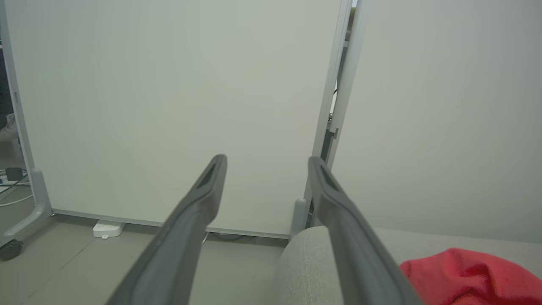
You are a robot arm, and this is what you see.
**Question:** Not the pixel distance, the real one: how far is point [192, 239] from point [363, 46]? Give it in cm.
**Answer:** ~66.1 centimeters

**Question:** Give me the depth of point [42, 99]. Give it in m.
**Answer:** 0.624 meters or so.

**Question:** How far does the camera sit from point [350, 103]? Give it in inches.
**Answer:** Looks like 24.6 inches.

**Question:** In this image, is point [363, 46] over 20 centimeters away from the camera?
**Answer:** yes

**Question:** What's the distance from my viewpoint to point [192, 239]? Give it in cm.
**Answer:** Maybe 6.9 centimeters.

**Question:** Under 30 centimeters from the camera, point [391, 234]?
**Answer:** no

